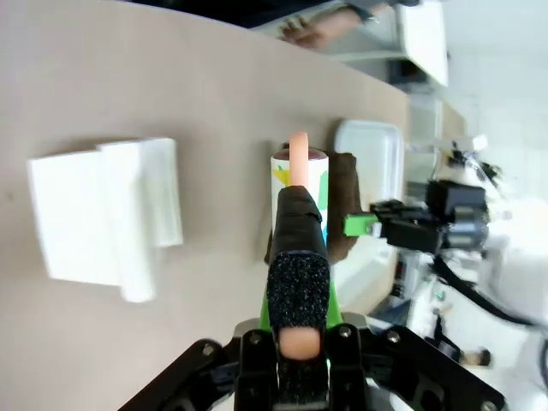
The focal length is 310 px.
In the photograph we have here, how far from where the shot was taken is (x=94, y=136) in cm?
23.0

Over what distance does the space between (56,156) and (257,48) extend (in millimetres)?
270

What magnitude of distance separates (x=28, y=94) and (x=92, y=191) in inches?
4.20

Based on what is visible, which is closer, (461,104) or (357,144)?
(357,144)

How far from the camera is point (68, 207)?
0.198 meters

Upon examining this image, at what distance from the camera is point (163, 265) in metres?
0.310

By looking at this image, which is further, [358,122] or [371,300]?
[371,300]

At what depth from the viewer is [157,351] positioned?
1.046 ft

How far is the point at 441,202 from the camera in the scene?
0.318 m

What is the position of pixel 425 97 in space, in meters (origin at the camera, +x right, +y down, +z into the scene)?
(1.612, -1.379, 2.990)

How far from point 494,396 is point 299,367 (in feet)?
0.226

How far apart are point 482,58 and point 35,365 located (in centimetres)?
387.2

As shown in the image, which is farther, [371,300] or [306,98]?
[371,300]

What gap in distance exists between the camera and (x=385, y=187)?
0.741 metres

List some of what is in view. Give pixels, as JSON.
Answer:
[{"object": "roller", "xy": [300, 183]}]

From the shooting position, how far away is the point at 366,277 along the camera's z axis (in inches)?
28.05

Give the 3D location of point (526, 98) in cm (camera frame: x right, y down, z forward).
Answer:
(260.1, -129.3, 233.4)

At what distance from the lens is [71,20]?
7.11 inches
